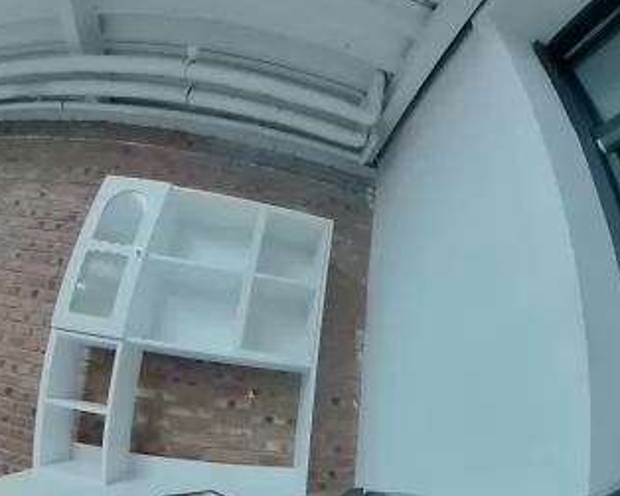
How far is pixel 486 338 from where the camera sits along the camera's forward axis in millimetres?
635

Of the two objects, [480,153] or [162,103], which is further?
[162,103]

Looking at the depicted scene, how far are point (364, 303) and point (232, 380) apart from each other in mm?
780

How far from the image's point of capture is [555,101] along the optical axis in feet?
2.644

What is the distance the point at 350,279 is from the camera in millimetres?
1619

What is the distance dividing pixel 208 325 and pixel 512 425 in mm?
1201

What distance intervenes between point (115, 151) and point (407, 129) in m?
1.657

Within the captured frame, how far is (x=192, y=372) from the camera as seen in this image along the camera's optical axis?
4.056 ft

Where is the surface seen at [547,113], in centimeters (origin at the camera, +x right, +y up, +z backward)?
(66.0, 44.5, -72.4)

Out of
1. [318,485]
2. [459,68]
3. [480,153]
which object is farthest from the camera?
[459,68]

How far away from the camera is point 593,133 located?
0.695m

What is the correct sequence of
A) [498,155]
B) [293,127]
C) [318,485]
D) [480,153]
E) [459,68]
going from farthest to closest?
[293,127] > [459,68] > [318,485] > [480,153] > [498,155]

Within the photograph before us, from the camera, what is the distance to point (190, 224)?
4.818 feet

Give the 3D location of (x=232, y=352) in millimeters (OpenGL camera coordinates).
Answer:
(-286, -357, -1018)

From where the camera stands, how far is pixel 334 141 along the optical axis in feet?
5.796

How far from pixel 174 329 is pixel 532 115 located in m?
1.480

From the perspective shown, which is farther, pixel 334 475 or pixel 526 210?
pixel 334 475

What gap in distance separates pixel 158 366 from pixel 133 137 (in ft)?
4.463

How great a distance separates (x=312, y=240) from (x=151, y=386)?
98.8cm

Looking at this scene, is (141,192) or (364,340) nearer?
(141,192)

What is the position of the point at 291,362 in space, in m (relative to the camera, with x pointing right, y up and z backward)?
(-0.078, -0.408, -1.037)

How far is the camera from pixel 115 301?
1.018m

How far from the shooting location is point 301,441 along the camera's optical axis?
1.012 m
